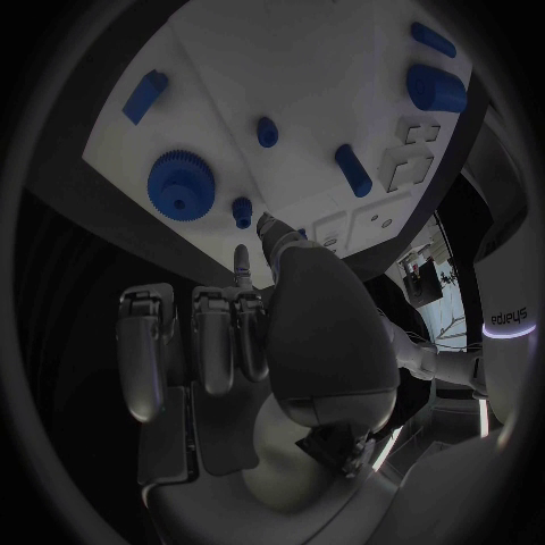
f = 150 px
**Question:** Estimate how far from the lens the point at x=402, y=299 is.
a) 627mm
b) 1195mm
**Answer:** b

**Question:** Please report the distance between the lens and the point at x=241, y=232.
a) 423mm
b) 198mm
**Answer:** b

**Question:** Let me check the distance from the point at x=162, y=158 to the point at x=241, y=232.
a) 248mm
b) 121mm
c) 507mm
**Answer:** b

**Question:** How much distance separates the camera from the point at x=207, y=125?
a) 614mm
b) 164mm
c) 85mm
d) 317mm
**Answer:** c

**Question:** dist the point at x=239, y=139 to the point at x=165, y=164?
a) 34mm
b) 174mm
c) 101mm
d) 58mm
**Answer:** d

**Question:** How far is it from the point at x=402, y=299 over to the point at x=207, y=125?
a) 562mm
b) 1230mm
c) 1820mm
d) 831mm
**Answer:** c

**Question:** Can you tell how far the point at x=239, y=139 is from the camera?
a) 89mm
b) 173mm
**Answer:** a

